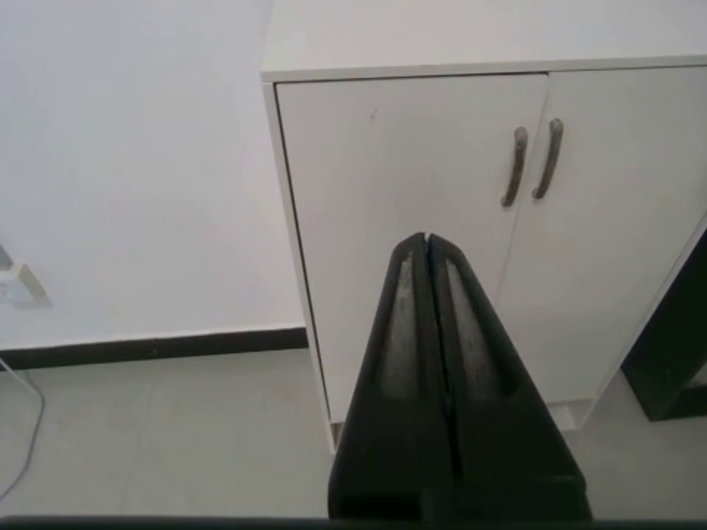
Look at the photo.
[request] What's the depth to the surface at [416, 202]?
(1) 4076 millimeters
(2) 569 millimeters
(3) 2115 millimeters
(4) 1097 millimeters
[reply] (2) 569 millimeters
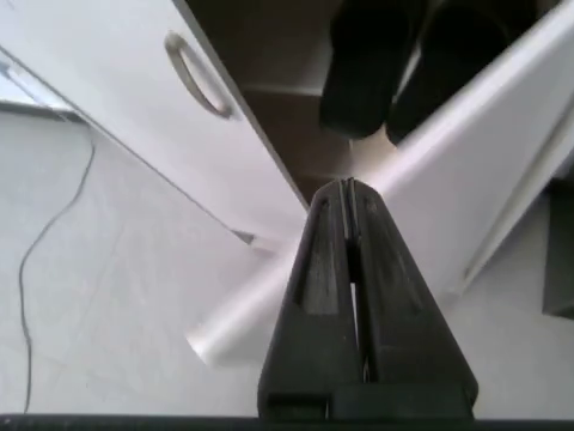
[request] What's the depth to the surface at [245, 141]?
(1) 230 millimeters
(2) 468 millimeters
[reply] (2) 468 millimeters
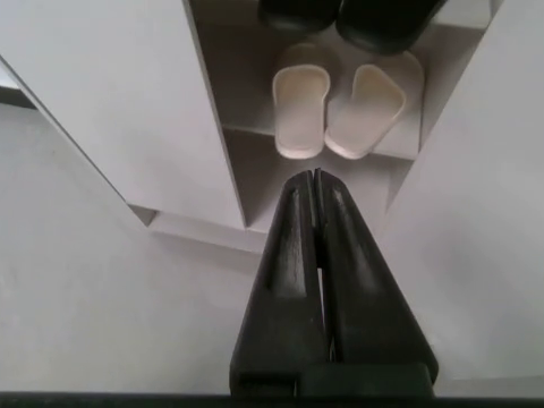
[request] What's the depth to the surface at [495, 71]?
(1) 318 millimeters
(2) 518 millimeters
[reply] (1) 318 millimeters
